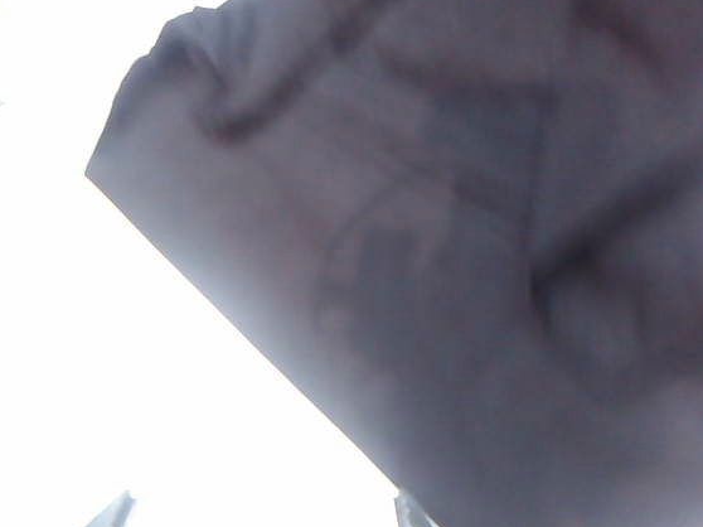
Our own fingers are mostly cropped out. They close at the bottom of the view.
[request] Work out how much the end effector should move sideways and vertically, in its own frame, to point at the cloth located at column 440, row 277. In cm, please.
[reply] Shift 6.6 cm to the right and 6.8 cm down.
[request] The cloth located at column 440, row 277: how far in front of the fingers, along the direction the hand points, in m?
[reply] Roughly 0.193 m.
